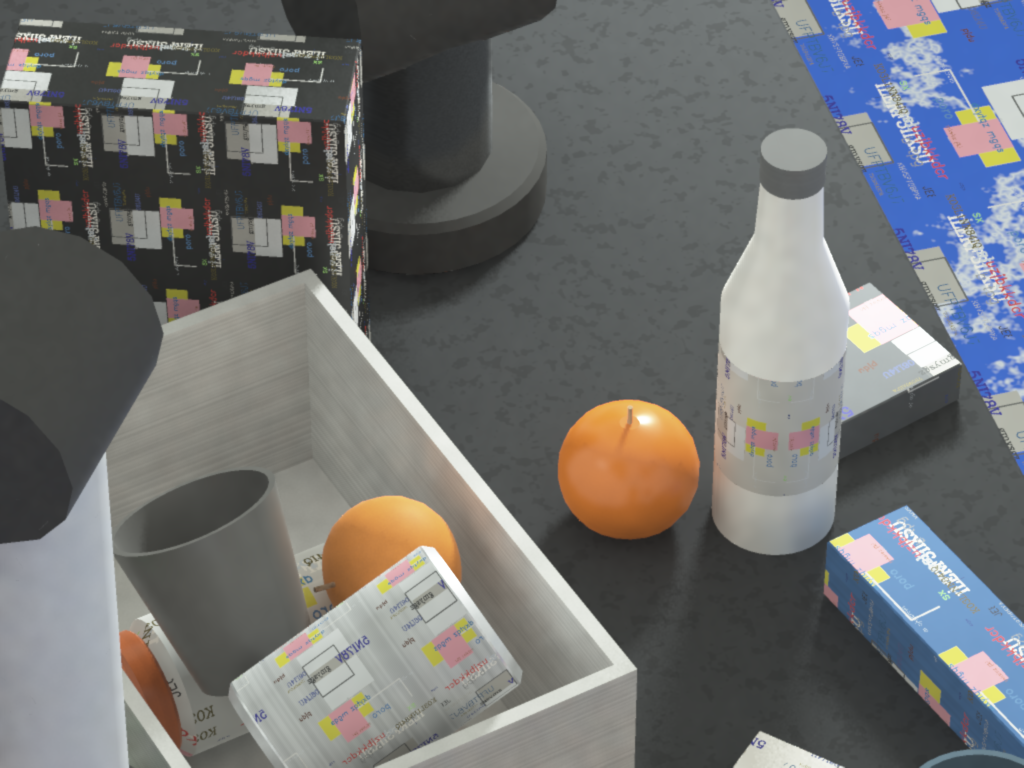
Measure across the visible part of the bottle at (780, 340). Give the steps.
Actual span ≈ 5.9 cm
Edge pixels: (719, 337), (846, 345)
Span in the image = √((846 - 719)² + (345 - 337)²) = 127 px
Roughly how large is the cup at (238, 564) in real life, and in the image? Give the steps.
Actual span ≈ 6.9 cm
Edge pixels: (155, 618), (287, 533)
Span in the image = √((287 - 155)² + (618 - 533)²) = 157 px
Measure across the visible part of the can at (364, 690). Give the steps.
Actual span ≈ 11.0 cm
Edge pixels: (269, 760), (478, 609)
Span in the image = √((478 - 269)² + (760 - 609)²) = 258 px
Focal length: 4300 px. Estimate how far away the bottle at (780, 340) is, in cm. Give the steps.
Distance = focal length × actual span / span in the image = 4300 × 5.9 / 127 = 199.8 cm
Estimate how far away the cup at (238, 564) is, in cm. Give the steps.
Distance = focal length × actual span / span in the image = 4300 × 6.9 / 157 = 189.0 cm
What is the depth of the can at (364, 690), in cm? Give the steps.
Distance = focal length × actual span / span in the image = 4300 × 11.0 / 258 = 183.3 cm
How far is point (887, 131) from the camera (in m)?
3.694
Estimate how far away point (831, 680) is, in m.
2.017
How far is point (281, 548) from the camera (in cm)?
188.4
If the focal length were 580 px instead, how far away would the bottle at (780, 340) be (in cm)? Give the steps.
Distance = focal length × actual span / span in the image = 580 × 5.9 / 127 = 26.9 cm
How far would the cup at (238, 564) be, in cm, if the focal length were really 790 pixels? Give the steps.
Distance = focal length × actual span / span in the image = 790 × 6.9 / 157 = 34.7 cm
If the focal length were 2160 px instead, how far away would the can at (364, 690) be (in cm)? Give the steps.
Distance = focal length × actual span / span in the image = 2160 × 11.0 / 258 = 92.1 cm
